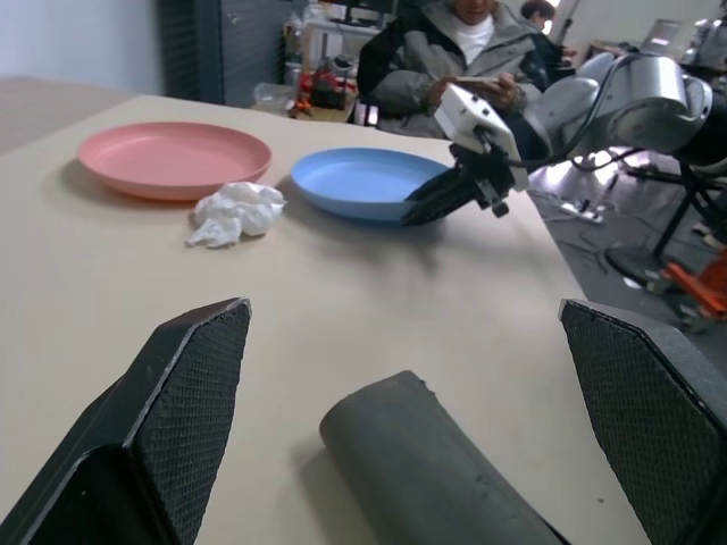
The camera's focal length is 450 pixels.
Estimate depth: point (267, 462). -> 214 mm
Which one is farther, camera-wise: point (217, 429) or point (328, 293)? -> point (328, 293)
Straight-line distance, point (328, 293) to point (217, 429)? -> 258 mm
Depth of point (265, 242) from the viewer? -> 389 mm
Would you say point (489, 196) lies more than 290 mm from where the camera is? Write 1 for yes and 0 for no. -> 1
distance camera point (119, 169) -> 450 mm
